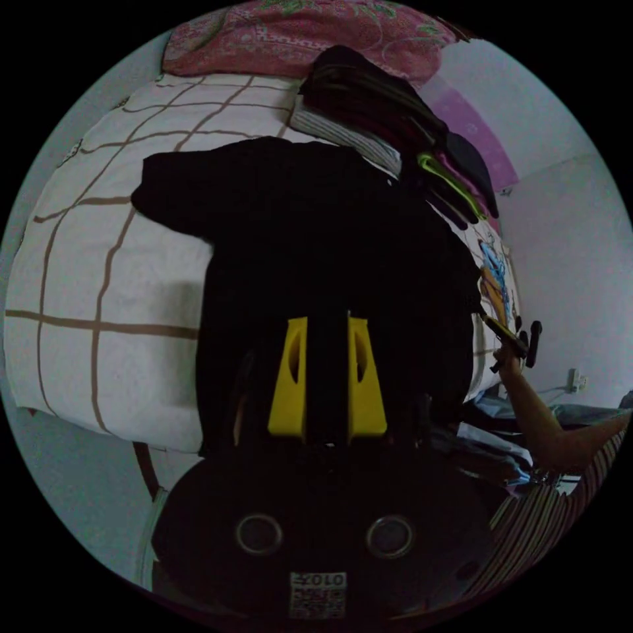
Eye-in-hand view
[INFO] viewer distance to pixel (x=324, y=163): 26.4 centimetres
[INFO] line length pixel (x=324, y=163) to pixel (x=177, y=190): 25.2 centimetres
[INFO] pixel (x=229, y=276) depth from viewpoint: 20.2 centimetres
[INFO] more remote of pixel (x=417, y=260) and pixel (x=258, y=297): pixel (x=417, y=260)
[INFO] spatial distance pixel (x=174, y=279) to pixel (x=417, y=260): 40.3 centimetres
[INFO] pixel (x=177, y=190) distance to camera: 17.7 centimetres
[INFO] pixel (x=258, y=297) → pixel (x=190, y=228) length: 13.4 centimetres
